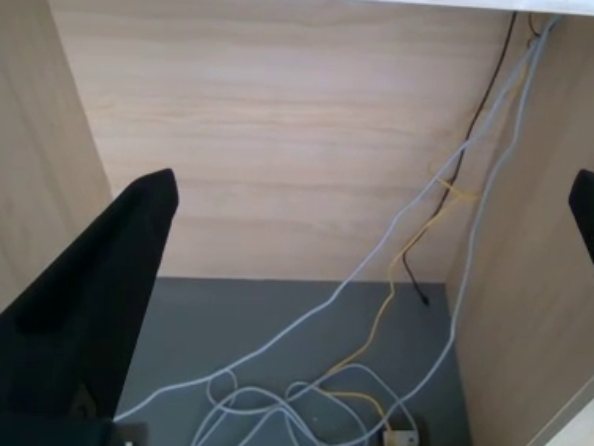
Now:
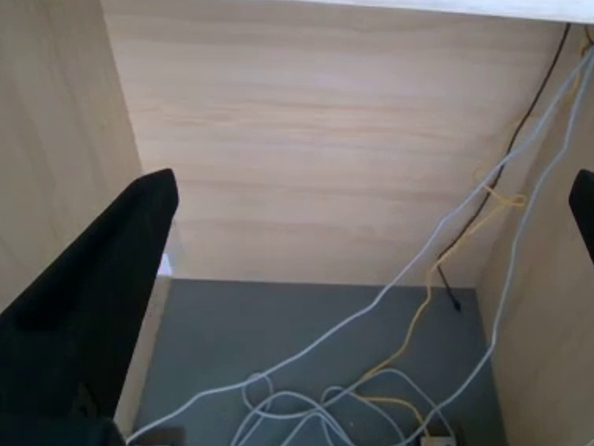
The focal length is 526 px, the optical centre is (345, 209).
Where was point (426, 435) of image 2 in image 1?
[388, 429]
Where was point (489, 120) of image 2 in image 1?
[443, 114]
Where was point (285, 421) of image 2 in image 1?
[249, 416]
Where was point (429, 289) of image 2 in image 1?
[392, 284]
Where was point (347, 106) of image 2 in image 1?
[301, 101]
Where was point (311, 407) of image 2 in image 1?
[274, 402]
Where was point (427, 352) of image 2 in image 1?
[393, 346]
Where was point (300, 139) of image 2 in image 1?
[256, 135]
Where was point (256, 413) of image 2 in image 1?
[219, 409]
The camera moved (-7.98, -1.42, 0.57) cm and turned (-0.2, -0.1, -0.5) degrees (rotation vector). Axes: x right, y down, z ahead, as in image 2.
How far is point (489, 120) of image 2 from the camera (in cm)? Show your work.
Match in image 1: (443, 114)
Lens distortion: small
Corrected for the turn = (443, 114) rotated by (0.2, 0.1, 0.5) degrees = (445, 113)
Parallax in x = 445 - 489 = -44 px
Pixels from centre = 445 - 345 = 100 px
Depth = (focal length * move right - pixels from centre * move ahead) / parallax = (526 * (-7.98) - 100 * 0.57) / (-44) = (-4197.48 - 57) / (-44) = -4254.48 / (-44) = 96.7 cm
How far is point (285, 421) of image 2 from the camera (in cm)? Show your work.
Match in image 1: (249, 416)
Lens distortion: small
Corrected for the turn = (249, 416) rotated by (0.2, 0.1, 0.5) degrees = (248, 413)
Parallax in x = 248 - 285 = -37 px
Pixels from centre = 248 - 345 = -97 px
Depth = (focal length * move right - pixels from centre * move ahead) / parallax = (526 * (-7.98) - (-97) * 0.57) / (-37) = (-4197.48 - (-55.29)) / (-37) = -4142.19 / (-37) = 112.0 cm
